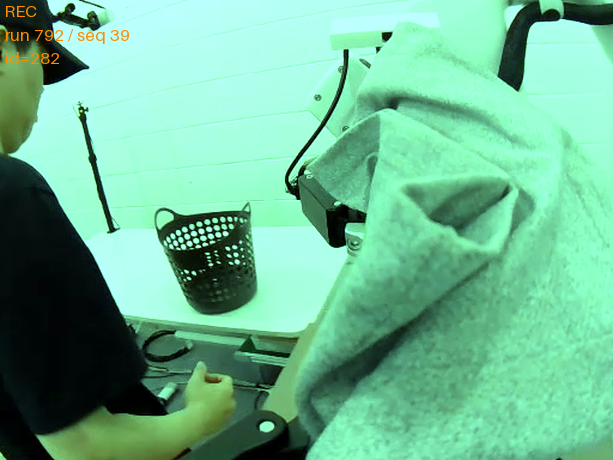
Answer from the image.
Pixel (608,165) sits 1.42m from the camera.
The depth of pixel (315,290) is 1.06m.
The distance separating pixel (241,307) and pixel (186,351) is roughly 1.42m.
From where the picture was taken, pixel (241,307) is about 1.04m away.
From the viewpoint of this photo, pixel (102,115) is 1.99m away.
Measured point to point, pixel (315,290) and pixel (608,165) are 1.30m apart.
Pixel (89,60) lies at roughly 1.89m from the camera.
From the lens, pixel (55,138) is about 2.14m away.
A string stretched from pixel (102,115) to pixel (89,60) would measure 0.30m.
